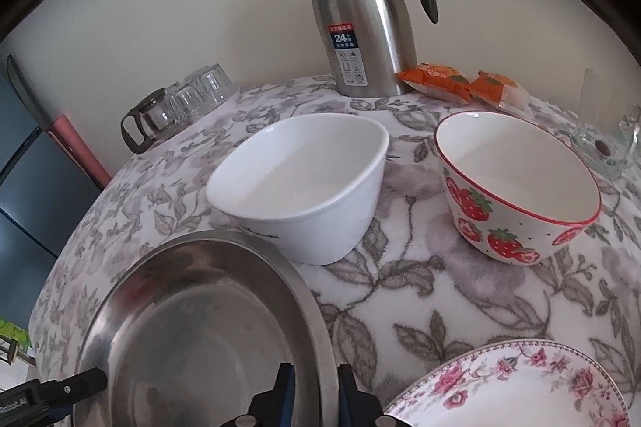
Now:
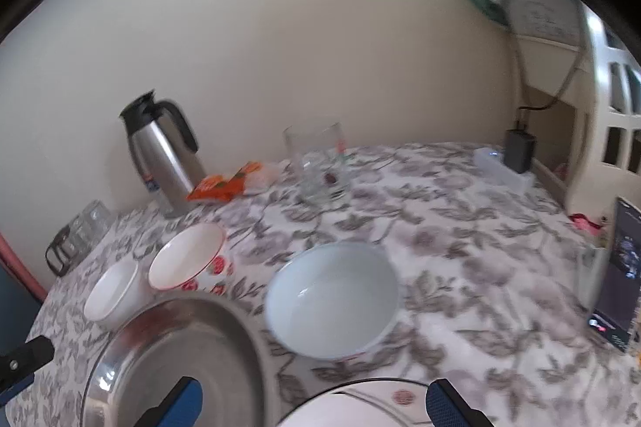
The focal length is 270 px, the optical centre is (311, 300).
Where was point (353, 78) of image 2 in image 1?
out of view
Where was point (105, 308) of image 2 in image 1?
[250, 195]
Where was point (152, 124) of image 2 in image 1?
out of view
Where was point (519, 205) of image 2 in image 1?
out of view
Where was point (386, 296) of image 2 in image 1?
out of view
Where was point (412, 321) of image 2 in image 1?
out of view
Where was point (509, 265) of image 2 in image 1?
out of view
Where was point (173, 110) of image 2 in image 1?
out of view
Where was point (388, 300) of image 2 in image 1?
out of view
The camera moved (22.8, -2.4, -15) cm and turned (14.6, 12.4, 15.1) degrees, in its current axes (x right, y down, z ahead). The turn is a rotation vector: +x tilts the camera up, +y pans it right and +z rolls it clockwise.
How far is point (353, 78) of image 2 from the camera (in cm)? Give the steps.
Match in image 1: out of view, so can't triangulate
Estimated depth ~ 39.2 cm
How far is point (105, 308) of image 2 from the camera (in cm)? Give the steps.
Match in image 1: (250, 195)
Lens distortion: too large to triangulate
Estimated depth ~ 33.7 cm
